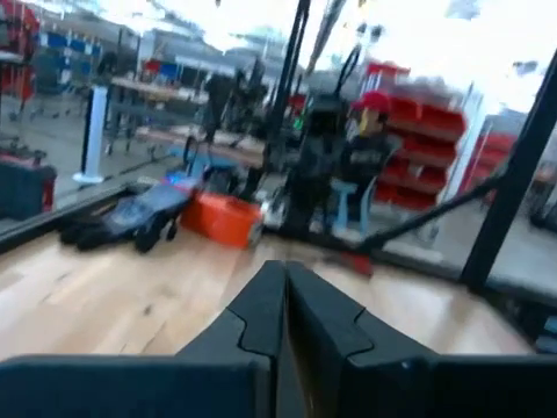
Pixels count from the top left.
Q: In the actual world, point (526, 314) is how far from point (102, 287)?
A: 766 mm
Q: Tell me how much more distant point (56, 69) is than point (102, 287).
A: 3986 mm
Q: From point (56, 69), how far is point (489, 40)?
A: 4959 mm
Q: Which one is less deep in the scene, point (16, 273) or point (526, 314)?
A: point (16, 273)
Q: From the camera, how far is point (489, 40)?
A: 4120 mm
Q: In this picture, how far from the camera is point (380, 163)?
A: 601 mm
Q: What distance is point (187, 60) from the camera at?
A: 4427 mm
